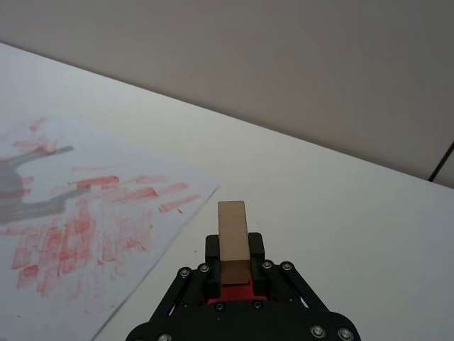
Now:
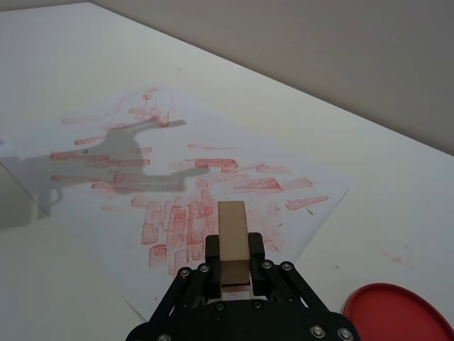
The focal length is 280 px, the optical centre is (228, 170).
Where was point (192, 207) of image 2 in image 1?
[69, 226]
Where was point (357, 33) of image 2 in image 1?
[222, 48]
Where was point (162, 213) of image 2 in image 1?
[38, 236]
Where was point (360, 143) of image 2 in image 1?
[235, 143]
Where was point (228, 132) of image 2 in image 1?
[113, 151]
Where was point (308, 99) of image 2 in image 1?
[195, 110]
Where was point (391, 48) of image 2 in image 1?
[251, 59]
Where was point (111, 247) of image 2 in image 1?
out of view
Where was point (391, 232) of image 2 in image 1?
[249, 217]
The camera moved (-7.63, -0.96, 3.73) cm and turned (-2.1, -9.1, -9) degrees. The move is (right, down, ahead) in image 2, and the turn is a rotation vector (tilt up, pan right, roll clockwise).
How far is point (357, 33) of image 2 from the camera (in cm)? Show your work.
In image 1: (222, 48)
Lens distortion: small
Without the rotation = (222, 48) rotated by (2.1, 9.1, 9) degrees = (288, 38)
Shift in x = 288 − 357 = -69 px
Pixels from centre = 288 − 228 = 60 px
Depth = (focal length × move right − pixels from centre × move ahead) / shift = (280 × (-7.63) − 60 × 3.73) / (-69) = (-2136.4 − 223.8) / (-69) = -2360.2 / (-69) = 34.2 cm
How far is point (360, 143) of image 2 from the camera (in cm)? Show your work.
In image 1: (235, 143)
Lens distortion: small
Without the rotation = (235, 143) rotated by (2.1, 9.1, 9) degrees = (285, 137)
Shift in x = 285 − 360 = -75 px
Pixels from centre = 285 − 228 = 57 px
Depth = (focal length × move right − pixels from centre × move ahead) / shift = (280 × (-7.63) − 57 × 3.73) / (-75) = (-2136.4 − 212.61) / (-75) = -2349.01 / (-75) = 31.3 cm
